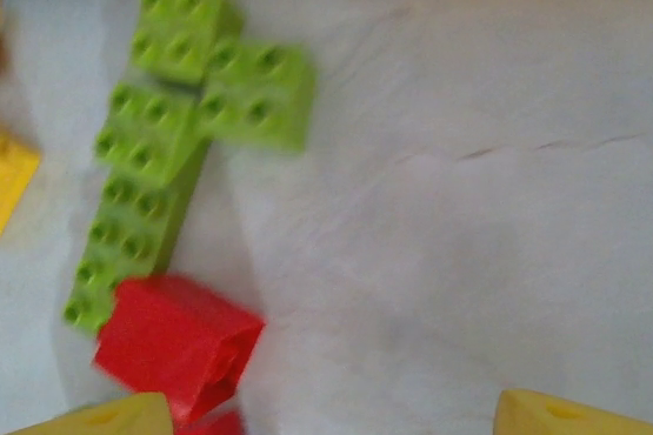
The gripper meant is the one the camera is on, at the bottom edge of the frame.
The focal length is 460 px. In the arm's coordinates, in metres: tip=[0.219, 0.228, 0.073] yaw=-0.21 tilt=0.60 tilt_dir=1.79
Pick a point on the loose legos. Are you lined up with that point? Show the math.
Loose legos: at (148, 152)
Spot straight below the gripper: (381, 362)
Error right in the picture ~ -0.073 m
Error up in the picture ~ 0.070 m
Picture right, in the arm's axes = (cos(yaw), sin(yaw)) = (cos(-0.21), sin(-0.21)) = (0.978, -0.208)
Picture up, in the arm's axes = (-sin(yaw), cos(yaw)) = (0.208, 0.978)
Move = error right * picture right + error up * picture up = -0.073 * (0.978, -0.208) + 0.070 * (0.208, 0.978) = (-0.057, 0.084) m
New position = tip + move = (0.219, 0.228) + (-0.057, 0.084) = (0.162, 0.312) m
Distance to move = sqrt((-0.057)**2 + 0.084**2) = 0.102 m
Lined up (within 0.02 m)? 0.102 >= 0.02, so no
